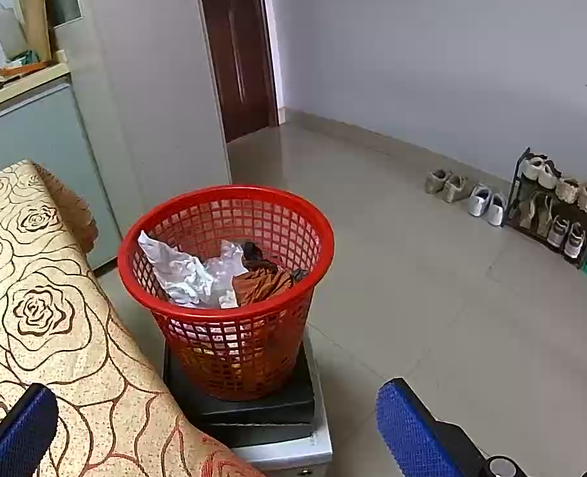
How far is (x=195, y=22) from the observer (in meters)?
0.921

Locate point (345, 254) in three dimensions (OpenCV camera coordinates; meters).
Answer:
(0.185, 0.056, 1.396)

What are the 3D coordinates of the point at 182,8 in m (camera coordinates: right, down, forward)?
(-0.255, -0.605, 0.879)

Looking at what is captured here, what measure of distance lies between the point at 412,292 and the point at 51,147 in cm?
120.5

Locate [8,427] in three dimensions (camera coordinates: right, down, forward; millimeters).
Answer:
(-65, 44, 67)

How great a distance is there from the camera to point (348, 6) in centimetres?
176.2

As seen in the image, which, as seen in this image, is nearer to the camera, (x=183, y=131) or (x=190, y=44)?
(x=190, y=44)

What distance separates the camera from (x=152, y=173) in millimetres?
1027

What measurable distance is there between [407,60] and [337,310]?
1.273m

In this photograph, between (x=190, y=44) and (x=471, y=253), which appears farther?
(x=471, y=253)

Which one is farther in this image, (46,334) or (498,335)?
(498,335)

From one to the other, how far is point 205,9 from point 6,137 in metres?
1.359

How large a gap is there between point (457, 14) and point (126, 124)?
1434mm

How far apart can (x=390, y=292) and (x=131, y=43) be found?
103.1cm

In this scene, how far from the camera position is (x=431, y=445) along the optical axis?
3.13 inches

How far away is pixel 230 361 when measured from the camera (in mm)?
359

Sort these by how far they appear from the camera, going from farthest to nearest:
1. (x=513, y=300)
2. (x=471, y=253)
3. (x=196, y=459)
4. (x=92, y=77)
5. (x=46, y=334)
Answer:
(x=471, y=253)
(x=513, y=300)
(x=92, y=77)
(x=46, y=334)
(x=196, y=459)

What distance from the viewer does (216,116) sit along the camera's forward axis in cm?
110.3

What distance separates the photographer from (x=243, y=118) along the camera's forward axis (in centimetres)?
229.7

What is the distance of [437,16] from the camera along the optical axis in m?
1.493

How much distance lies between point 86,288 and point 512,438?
1003mm

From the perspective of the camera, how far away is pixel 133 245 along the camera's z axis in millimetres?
368

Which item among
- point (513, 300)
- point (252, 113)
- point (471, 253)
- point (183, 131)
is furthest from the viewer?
point (252, 113)
